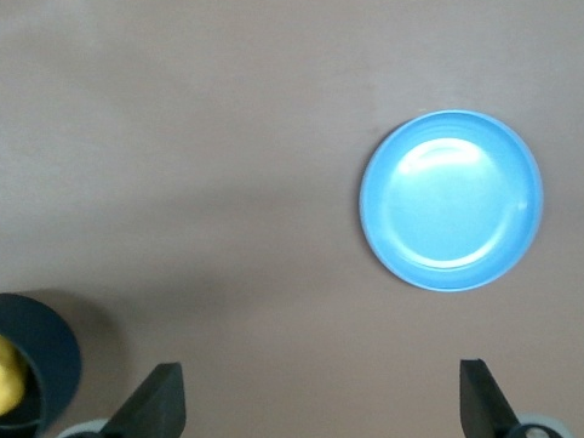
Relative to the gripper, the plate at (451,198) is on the right.
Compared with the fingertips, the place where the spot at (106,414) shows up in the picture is lower.
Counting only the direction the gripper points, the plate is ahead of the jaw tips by 36.1 cm.
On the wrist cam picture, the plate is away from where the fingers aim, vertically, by 1.7 cm up.
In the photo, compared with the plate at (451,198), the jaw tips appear lower.
